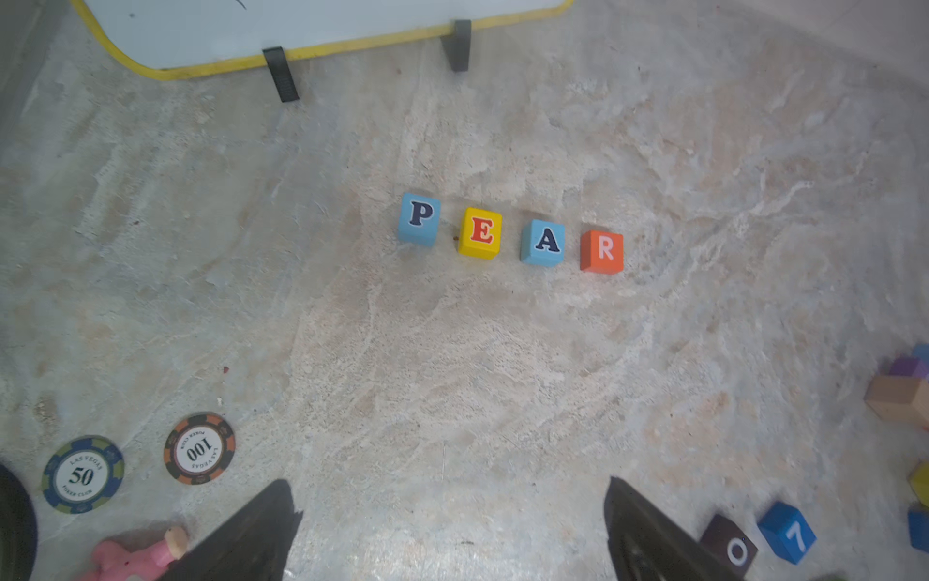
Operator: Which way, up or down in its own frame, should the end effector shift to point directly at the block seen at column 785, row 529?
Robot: It's down in the gripper's frame.
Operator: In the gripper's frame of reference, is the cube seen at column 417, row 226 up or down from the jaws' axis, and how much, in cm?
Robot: It's 3.0 centimetres up in the gripper's frame.
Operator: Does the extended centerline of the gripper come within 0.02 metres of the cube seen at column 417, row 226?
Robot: Nope
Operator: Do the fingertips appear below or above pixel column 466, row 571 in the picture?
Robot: The fingertips appear above pixel column 466, row 571 in the picture.
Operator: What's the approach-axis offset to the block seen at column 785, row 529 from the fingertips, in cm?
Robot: 9.2 centimetres ahead.
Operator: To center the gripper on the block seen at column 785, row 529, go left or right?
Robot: Right for the block seen at column 785, row 529.
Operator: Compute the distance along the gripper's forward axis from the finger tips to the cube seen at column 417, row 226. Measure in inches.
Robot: Estimated 6.6 inches.
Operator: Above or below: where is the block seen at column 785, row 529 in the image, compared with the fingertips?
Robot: The block seen at column 785, row 529 appears below the fingertips in the image.
